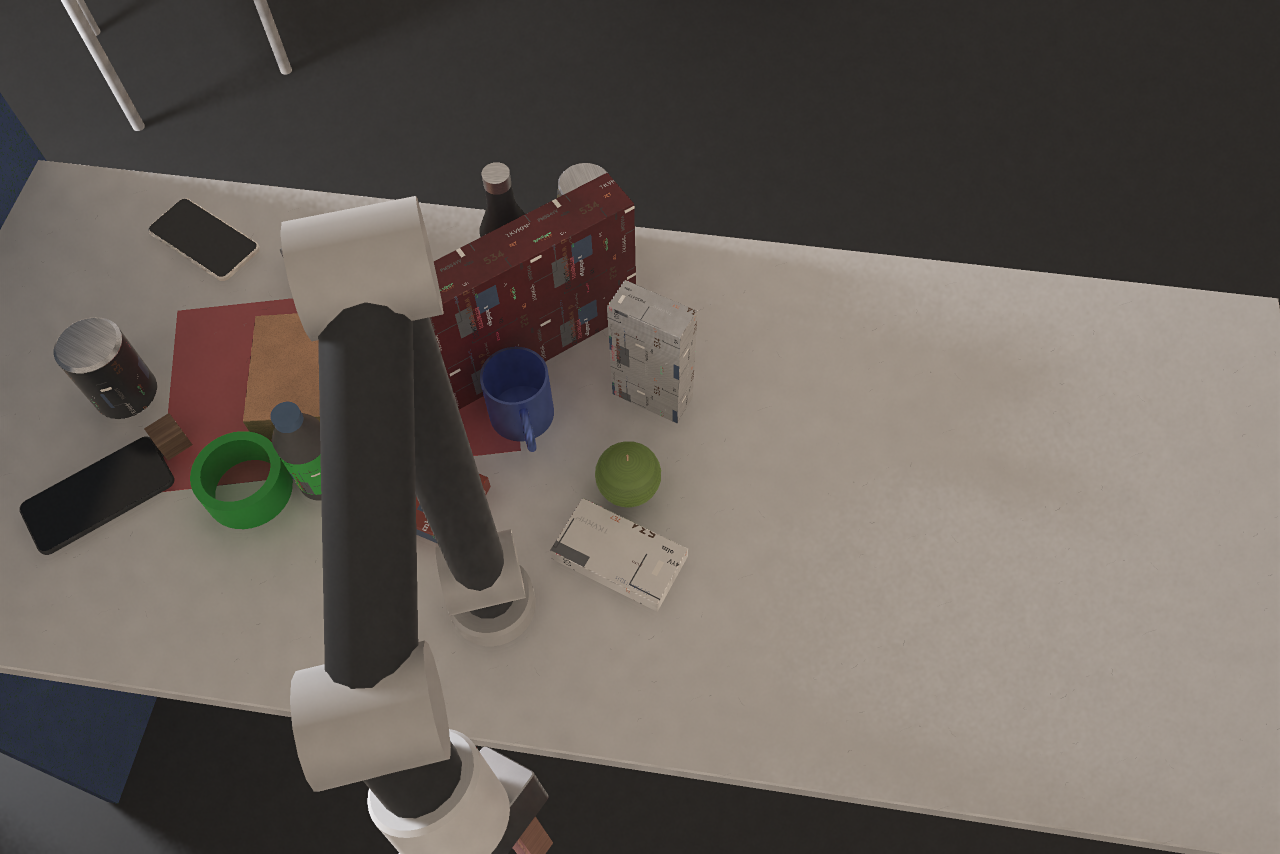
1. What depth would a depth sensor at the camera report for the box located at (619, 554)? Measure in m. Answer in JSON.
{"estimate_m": 1.20}
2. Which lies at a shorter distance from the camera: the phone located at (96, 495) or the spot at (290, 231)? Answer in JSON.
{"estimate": "spot at (290, 231)"}
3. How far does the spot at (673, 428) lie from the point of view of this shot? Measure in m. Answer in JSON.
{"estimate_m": 1.30}
